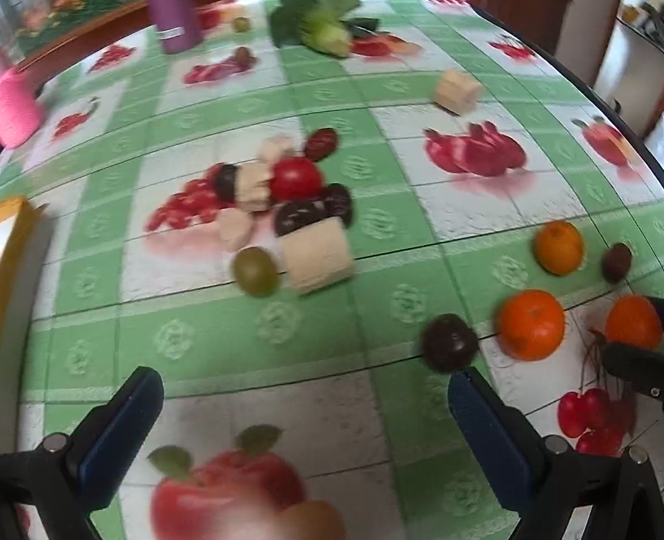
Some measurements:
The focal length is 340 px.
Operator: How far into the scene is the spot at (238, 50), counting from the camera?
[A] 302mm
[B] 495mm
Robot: A
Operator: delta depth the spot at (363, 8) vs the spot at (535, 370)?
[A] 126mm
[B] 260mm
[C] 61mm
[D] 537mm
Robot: B
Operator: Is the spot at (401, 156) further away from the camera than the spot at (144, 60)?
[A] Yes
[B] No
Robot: B
